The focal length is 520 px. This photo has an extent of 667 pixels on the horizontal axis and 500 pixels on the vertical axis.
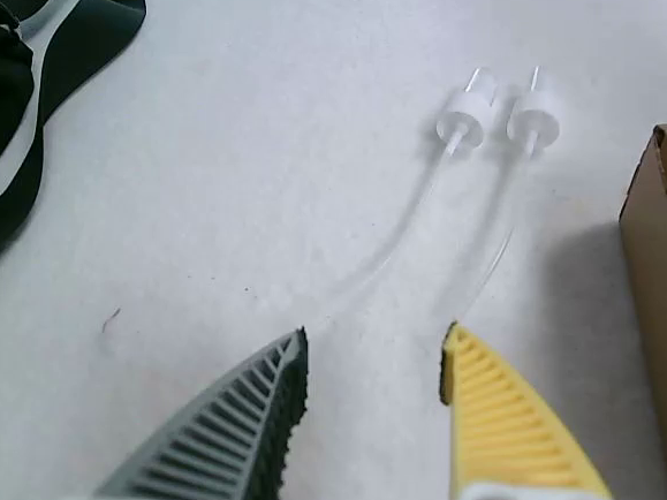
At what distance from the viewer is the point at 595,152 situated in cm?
25.1

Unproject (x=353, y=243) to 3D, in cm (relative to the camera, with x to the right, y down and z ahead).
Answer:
(0.9, -0.3, 24.4)

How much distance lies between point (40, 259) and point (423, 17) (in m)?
0.267

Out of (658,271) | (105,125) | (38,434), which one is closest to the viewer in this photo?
(658,271)

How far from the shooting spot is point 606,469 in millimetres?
175

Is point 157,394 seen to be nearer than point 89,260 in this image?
Yes

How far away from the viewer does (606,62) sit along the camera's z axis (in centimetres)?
28.5

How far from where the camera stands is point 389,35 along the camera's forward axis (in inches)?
13.03

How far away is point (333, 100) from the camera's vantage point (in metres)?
0.304

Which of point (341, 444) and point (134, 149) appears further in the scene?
point (134, 149)

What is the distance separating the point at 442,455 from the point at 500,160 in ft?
0.474

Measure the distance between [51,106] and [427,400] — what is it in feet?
0.965

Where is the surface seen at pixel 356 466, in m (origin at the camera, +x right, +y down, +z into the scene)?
(0.008, 0.078, 0.189)

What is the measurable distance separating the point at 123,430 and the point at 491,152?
0.686 ft

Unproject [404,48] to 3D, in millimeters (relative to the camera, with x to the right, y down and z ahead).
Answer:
(44, -124, 320)

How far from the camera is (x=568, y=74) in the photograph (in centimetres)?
28.4

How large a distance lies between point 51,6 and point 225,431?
416mm

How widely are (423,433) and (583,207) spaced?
125mm

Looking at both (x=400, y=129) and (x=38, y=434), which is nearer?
(x=38, y=434)

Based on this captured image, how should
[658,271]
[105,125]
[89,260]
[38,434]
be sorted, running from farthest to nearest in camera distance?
1. [105,125]
2. [89,260]
3. [38,434]
4. [658,271]

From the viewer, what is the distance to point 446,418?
193 mm

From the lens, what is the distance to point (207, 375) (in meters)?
0.218

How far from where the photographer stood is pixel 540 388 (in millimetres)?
193
